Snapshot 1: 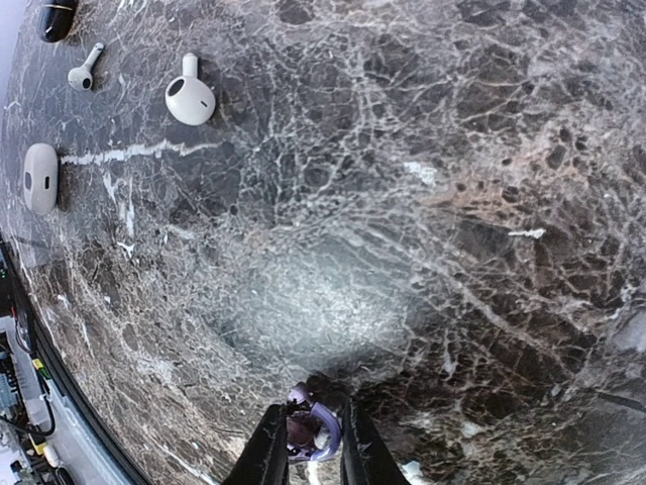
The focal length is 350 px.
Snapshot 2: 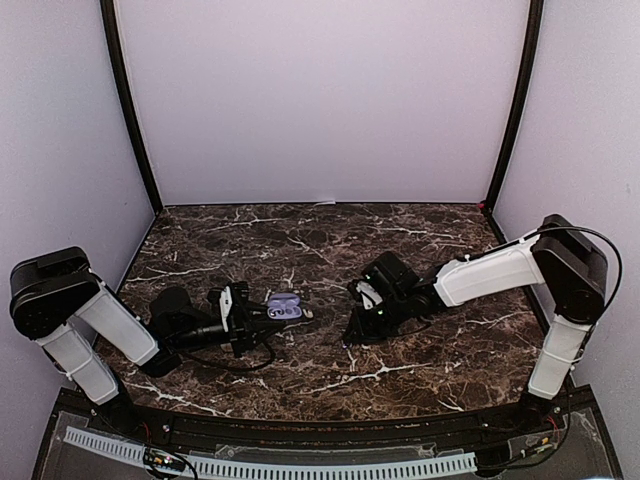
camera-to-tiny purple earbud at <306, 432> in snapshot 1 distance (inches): 3.8
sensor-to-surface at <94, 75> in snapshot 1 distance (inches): 6.5
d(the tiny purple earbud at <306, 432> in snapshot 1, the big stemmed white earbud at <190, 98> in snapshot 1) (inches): 4.5
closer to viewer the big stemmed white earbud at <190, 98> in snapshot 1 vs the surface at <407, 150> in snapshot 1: surface at <407, 150> in snapshot 1
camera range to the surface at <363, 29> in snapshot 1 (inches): 3.2
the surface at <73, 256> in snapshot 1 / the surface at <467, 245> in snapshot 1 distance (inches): 9.4
